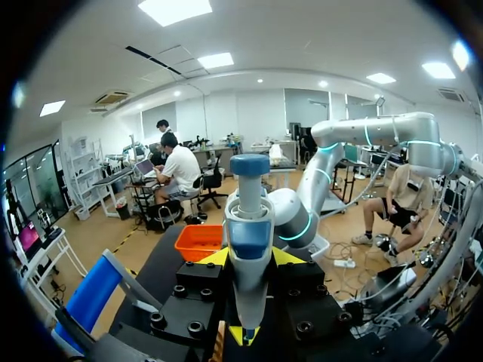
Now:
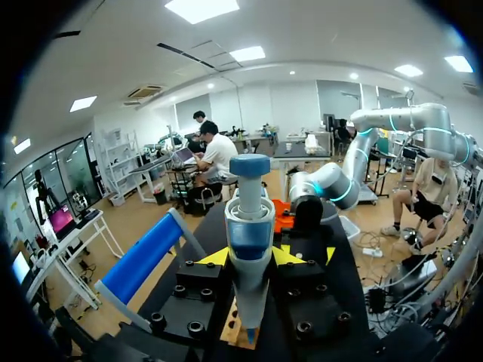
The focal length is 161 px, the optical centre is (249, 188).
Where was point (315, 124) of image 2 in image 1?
[281, 132]
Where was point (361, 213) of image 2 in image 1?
[329, 224]
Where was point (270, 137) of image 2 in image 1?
[234, 147]
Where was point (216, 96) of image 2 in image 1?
[183, 104]
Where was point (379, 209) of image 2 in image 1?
[349, 217]
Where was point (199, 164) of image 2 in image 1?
[159, 177]
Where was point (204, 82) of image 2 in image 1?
[170, 89]
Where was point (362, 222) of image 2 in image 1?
[331, 233]
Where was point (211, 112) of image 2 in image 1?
[176, 121]
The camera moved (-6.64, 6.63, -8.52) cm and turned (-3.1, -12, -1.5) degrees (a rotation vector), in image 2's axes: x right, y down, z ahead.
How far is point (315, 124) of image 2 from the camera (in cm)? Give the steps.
In image 1: (281, 132)
Lens distortion: too large to triangulate
Estimated depth ≈ 459.2 cm
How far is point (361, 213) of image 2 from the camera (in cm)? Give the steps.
In image 1: (329, 224)
Lens distortion: too large to triangulate
Estimated depth ≈ 176.2 cm
